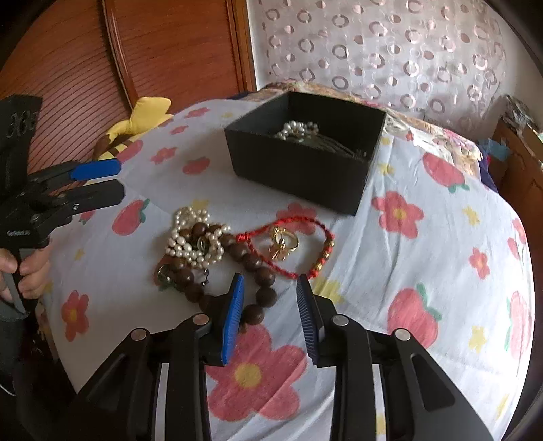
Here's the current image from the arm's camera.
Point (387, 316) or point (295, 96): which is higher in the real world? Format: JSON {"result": "point (295, 96)"}
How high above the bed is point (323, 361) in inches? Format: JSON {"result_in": 2.0}
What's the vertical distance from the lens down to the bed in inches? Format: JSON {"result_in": 5.2}
